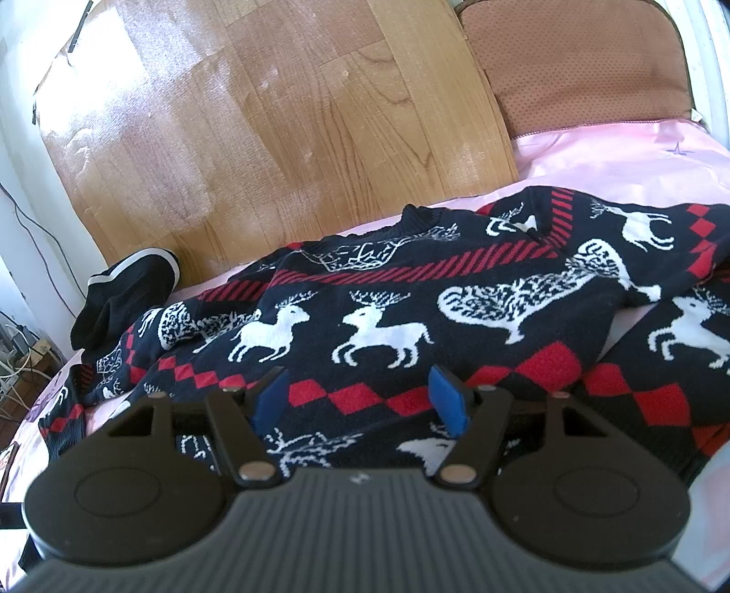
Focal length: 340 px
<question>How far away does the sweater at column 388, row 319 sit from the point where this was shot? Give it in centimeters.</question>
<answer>17.4 cm</answer>
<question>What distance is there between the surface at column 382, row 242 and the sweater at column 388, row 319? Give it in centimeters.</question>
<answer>9.6 cm</answer>
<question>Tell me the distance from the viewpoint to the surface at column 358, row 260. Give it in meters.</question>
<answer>0.254 m</answer>
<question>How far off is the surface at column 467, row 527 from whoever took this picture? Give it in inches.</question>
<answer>1.6 in</answer>
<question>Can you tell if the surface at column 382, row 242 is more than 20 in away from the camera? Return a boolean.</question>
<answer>false</answer>
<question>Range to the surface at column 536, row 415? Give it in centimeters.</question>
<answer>8.2 cm</answer>
